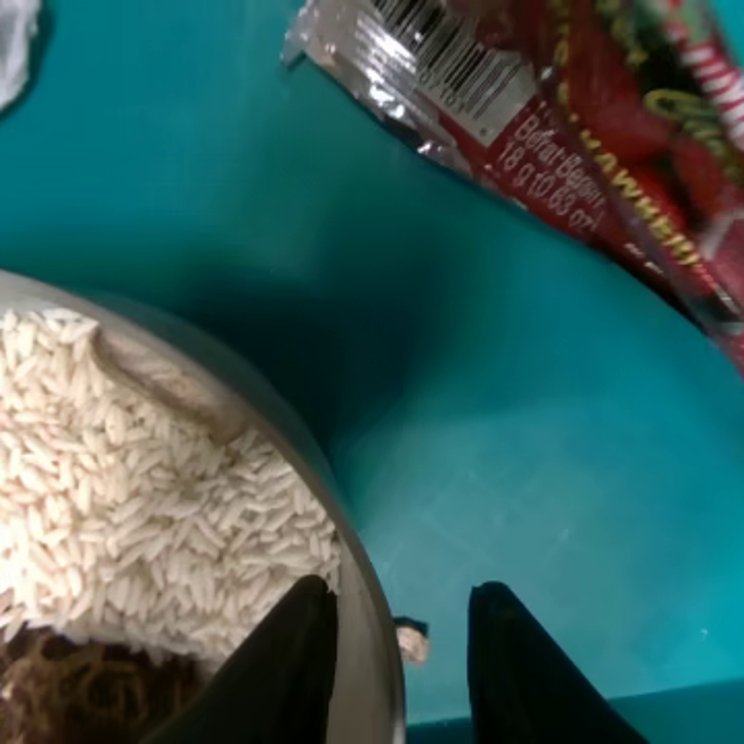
- Which side edge of the frame is the red wrapper at (598, 114) farthest from: right or left?
- left
- If someone blew on the red wrapper at (598, 114) from the side facing the middle of the photo, which way would it drift in the image, right or left?
- right
